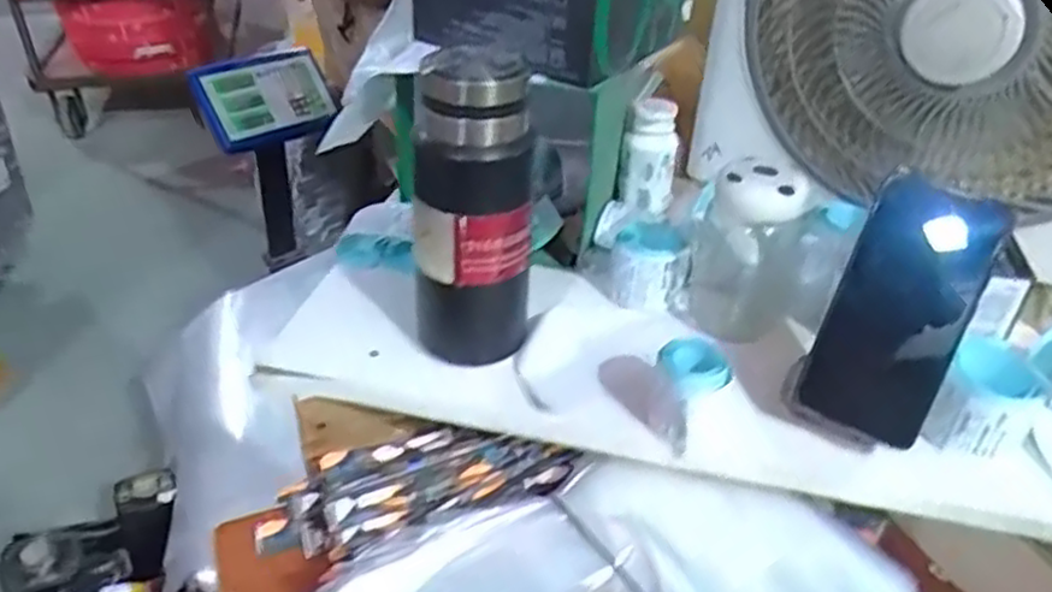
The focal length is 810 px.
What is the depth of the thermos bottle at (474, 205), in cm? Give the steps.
Edges: (474, 46), (474, 365)
Actual span parallel to the image plane ≈ 21.6 cm
Span in pixels = 365 - 46 = 319 px
Distance = focal length · actual span / span in pixels = 810 · 21.6 / 319 = 54.8 cm
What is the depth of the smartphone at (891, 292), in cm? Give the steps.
Edges: (953, 194), (847, 428)
Actual span parallel to the image plane ≈ 16.2 cm
Span in pixels = √((953 - 847)² + (428 - 194)²) = 257 px
Distance = focal length · actual span / span in pixels = 810 · 16.2 / 257 = 51.1 cm
